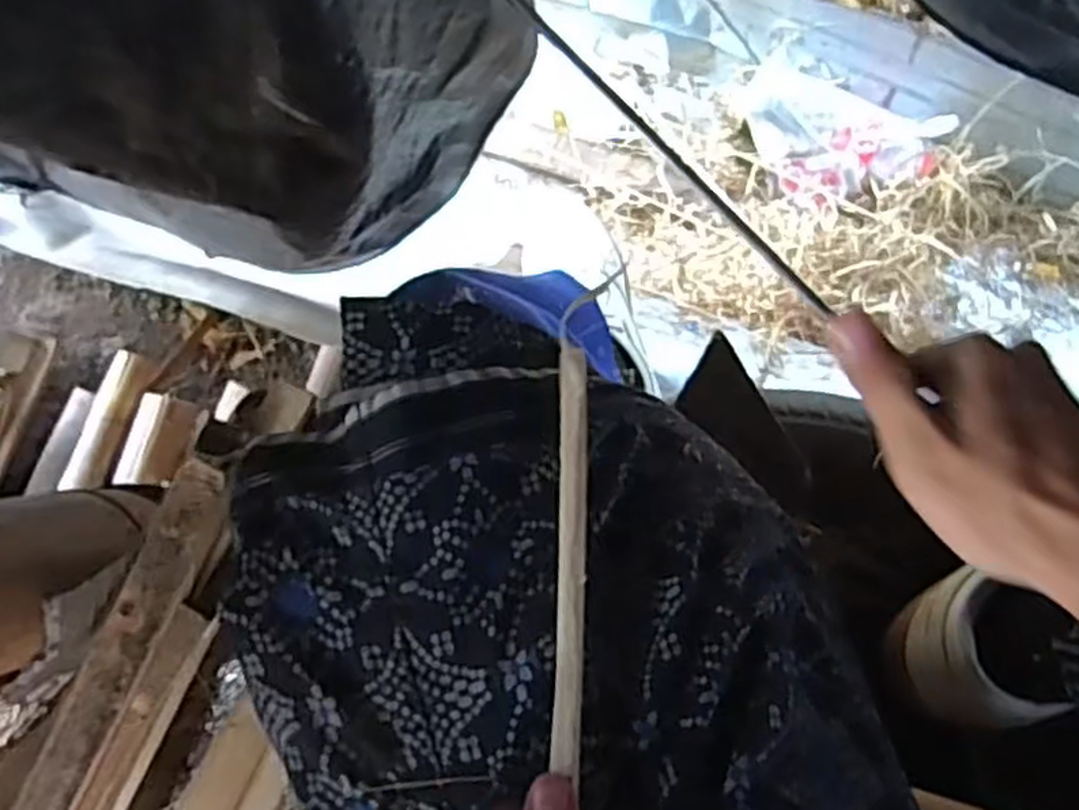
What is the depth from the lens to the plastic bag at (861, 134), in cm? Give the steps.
Opposite edges: (743, 97), (930, 165)
Physical size parallel to the image plane: about 23.9 cm
Apparent size = sqrt((930 - 743)^2 + (165 - 97)^2) = 199 px
Focal length: about 900 px
Distance from the camera = focal length * physical size / apparent size = 900 * 23.9 / 199 = 108.1 cm
